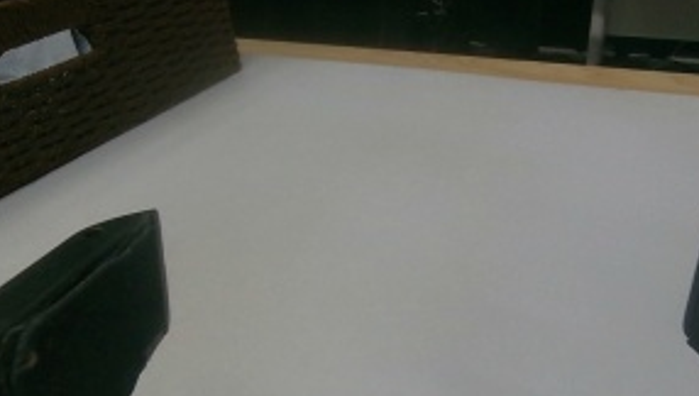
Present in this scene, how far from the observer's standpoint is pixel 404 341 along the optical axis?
0.231m

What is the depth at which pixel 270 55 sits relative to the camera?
1.927 feet

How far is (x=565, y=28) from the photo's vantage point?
175.4cm

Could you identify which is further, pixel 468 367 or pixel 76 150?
pixel 76 150

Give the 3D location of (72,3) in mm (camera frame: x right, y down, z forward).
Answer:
(-203, -143, 397)

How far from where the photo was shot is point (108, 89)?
43.5 centimetres

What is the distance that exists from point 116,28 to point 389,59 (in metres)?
0.261

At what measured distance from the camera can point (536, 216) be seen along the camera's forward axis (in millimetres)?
290

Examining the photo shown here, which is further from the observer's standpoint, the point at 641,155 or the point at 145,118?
the point at 145,118

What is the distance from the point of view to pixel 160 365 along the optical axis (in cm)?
23.8

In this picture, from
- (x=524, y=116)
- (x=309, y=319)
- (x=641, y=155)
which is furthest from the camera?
(x=524, y=116)

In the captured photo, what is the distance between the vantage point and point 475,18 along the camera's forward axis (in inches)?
73.54

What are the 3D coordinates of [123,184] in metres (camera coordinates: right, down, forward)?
(-0.159, -0.009, 0.380)

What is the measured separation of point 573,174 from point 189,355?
0.238 m

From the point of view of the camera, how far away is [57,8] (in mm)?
390

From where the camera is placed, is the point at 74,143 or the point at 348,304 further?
the point at 74,143

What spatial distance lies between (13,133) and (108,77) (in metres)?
0.085

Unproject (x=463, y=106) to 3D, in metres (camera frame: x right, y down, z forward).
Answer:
(0.090, -0.072, 0.417)

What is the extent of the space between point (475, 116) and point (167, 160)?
0.234 meters

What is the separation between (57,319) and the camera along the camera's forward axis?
2.44 inches

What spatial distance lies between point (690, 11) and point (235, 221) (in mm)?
1664

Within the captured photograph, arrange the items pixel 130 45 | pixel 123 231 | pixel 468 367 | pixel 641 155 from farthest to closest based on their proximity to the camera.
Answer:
pixel 130 45 → pixel 641 155 → pixel 468 367 → pixel 123 231

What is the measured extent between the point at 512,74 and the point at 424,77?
0.089m
